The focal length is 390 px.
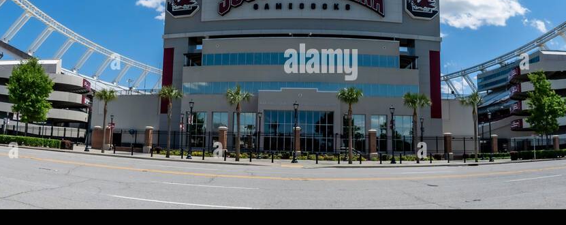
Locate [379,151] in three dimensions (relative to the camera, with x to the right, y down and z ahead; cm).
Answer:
(1105, 444, 4337)

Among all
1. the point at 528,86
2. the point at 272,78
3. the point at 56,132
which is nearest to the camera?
the point at 272,78

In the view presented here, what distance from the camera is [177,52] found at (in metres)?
60.7

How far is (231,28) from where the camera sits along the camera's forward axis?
5839 cm

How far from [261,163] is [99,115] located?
42892mm

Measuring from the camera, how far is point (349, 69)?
5161 centimetres

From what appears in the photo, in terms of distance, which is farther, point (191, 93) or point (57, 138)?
point (57, 138)

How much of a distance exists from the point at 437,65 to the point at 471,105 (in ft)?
25.5

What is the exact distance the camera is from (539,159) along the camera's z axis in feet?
124

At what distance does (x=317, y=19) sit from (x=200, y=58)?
1936cm

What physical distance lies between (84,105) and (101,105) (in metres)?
21.7

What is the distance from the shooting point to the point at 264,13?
57.4 metres

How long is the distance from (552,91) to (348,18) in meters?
29.1

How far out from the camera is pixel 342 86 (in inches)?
2030

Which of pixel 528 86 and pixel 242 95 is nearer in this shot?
pixel 242 95

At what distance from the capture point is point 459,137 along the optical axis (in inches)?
2037

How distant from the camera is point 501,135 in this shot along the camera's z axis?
72.1m

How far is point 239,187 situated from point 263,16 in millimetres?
46399

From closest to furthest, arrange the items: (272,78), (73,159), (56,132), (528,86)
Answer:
(73,159) < (272,78) < (528,86) < (56,132)

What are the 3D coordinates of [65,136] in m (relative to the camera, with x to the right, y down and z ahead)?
(-42.14, 4.42, 80.38)

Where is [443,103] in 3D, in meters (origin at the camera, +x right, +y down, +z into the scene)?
(24.34, -1.28, 56.43)

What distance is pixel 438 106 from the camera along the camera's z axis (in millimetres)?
53119

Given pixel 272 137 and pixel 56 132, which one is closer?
pixel 272 137
